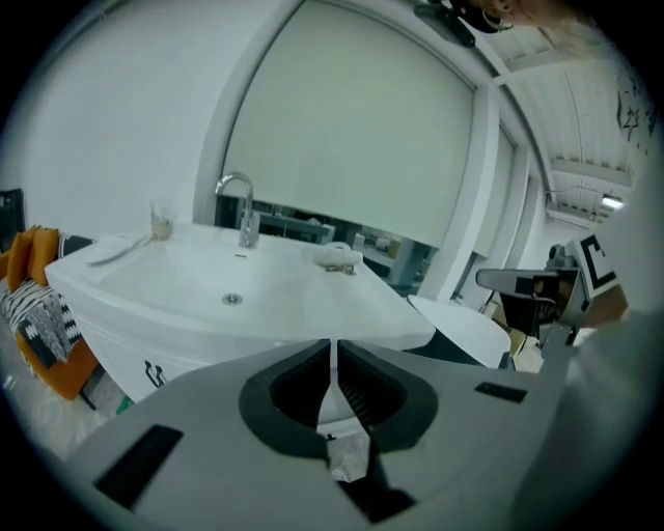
Q1. I'd like the distance from the camera to the spot at pixel (237, 190).
A1. 652 mm.

Q2. Which one is more distant from the lens: the faucet at (248, 230) or the spot at pixel (386, 282)?
A2. The spot at pixel (386, 282).

Q3. Nearer to camera: the spot at pixel (291, 232), or the spot at pixel (392, 220)?
A3. The spot at pixel (392, 220).

Q4. Depth reading at the spot at pixel (393, 192)?
A4. 854 mm.

